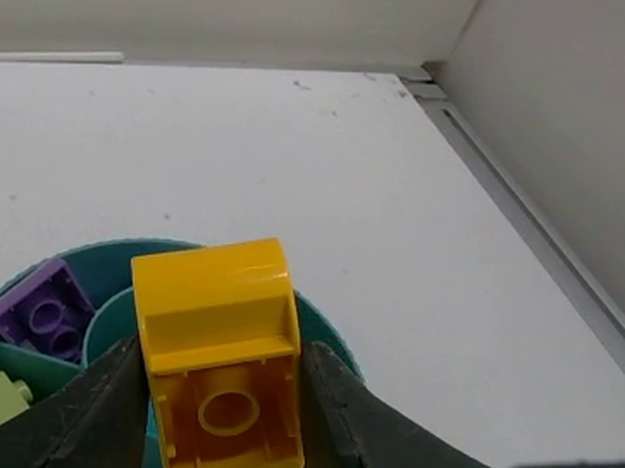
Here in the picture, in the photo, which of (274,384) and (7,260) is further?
(7,260)

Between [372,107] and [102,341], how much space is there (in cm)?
42.6

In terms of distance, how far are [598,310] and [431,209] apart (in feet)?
0.468

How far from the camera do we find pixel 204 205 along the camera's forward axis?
441 millimetres

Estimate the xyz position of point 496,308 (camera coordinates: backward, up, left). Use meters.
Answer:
(-0.458, -0.050, -0.121)

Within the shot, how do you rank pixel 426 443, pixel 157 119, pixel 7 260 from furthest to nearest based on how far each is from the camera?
1. pixel 157 119
2. pixel 7 260
3. pixel 426 443

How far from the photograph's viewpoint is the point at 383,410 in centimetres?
10.0

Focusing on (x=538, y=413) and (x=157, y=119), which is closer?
(x=538, y=413)

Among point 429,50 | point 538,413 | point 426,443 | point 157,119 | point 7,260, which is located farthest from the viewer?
point 429,50

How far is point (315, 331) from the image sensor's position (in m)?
0.274

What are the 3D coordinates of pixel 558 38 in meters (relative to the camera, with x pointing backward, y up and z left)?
(-0.605, 0.165, -0.208)

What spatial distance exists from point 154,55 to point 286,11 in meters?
0.123

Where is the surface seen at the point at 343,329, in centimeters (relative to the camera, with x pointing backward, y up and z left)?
(-40.2, -5.7, -1.8)

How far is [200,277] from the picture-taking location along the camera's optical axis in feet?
0.442

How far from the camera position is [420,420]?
371 mm

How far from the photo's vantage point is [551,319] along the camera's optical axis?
1.536 ft

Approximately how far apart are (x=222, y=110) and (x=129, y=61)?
4.22 inches

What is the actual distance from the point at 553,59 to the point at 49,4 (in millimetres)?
421

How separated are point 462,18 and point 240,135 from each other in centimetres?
30.2

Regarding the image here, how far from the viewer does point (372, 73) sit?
0.668 meters

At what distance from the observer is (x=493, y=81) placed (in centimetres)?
67.2

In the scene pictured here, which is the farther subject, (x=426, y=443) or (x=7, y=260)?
(x=7, y=260)

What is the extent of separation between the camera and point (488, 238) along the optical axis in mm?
511
